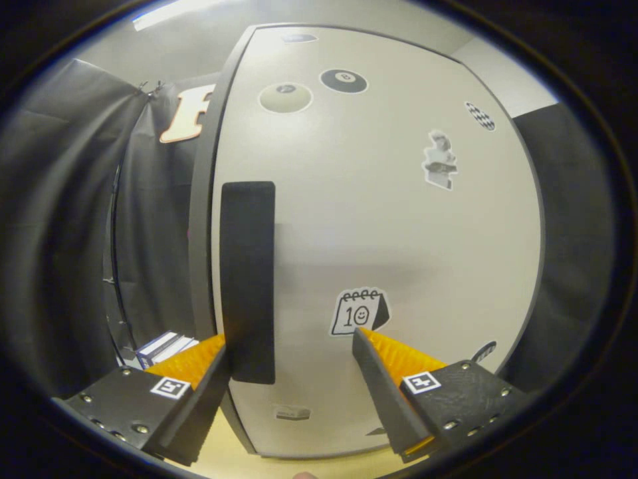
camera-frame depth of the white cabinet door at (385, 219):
0.144 metres
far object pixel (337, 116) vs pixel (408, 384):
Pixel (337, 116)
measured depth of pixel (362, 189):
0.143 metres
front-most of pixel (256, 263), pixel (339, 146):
Pixel (256, 263)
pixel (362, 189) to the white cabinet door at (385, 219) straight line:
0.028 metres
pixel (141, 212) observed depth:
0.480 metres
